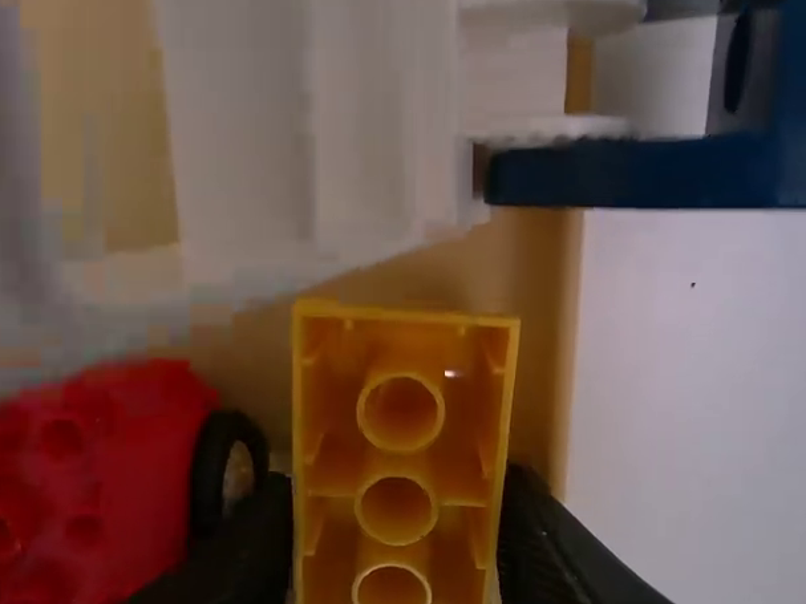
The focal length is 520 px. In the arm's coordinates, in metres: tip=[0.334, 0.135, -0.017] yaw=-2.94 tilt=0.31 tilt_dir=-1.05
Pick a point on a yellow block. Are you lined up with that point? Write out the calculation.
Yellow block: at (401, 444)
Where the gripper would land: (395, 497)
Error right in the image: about 0.002 m
Error up in the image: about 0.017 m
Image right, in the arm's axes = (cos(yaw), sin(yaw)) = (cos(-2.94), sin(-2.94)) = (-0.980, -0.200)
Image up, in the arm's axes = (-sin(yaw), cos(yaw)) = (0.200, -0.980)
Move = error right * image right + error up * image up = 0.002 * (-0.980, -0.200) + 0.017 * (0.200, -0.980) = (0.001, -0.017) m
New position = tip + move = (0.334, 0.135) + (0.001, -0.017) = (0.335, 0.118) m
Distance to move = sqrt(0.001^2 + (-0.017)^2) = 0.017 m
Lined up (within 0.02 m)? 0.017 < 0.02, so yes
